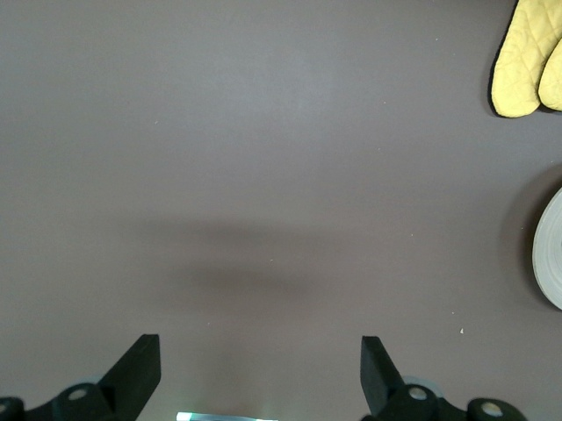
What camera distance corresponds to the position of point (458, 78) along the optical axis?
55.9cm

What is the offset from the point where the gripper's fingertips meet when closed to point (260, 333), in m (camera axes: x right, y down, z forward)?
(-0.033, 0.158, 0.461)

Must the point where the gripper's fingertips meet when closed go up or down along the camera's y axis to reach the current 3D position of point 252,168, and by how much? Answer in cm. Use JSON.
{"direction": "up", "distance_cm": 13.7}

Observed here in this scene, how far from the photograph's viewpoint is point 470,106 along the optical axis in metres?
0.57

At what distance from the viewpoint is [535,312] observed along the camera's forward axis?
25.83 inches

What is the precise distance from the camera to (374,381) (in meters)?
0.13

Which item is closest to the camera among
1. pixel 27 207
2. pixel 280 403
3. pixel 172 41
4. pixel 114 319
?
pixel 172 41

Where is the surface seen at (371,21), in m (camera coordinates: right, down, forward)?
(0.139, -0.305, 0.534)

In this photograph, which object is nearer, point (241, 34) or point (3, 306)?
point (241, 34)

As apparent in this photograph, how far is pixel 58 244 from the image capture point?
1.870ft

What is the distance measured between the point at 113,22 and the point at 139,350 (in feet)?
1.80

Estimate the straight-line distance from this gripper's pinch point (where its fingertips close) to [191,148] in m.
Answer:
0.44

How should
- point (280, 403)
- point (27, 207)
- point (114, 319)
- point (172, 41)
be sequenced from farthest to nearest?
1. point (280, 403)
2. point (114, 319)
3. point (27, 207)
4. point (172, 41)

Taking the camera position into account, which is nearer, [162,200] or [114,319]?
[162,200]

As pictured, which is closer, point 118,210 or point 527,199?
point 118,210

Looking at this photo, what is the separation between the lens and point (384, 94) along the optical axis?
557mm

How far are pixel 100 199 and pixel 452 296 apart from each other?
65.2cm

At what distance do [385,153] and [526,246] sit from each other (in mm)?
326

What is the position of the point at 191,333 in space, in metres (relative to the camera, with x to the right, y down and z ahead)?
(-0.167, 0.217, 0.616)

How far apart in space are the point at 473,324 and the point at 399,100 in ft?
1.47

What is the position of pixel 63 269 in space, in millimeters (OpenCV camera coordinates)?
(-378, 95, 579)

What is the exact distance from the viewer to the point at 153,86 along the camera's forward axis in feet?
1.74

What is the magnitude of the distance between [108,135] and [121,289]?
264 mm

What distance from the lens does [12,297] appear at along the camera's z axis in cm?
58.3

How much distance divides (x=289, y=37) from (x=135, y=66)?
0.24 meters

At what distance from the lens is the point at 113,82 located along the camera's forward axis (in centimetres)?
52.7

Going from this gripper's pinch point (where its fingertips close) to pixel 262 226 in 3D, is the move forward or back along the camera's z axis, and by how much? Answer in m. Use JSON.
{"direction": "forward", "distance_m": 0.419}
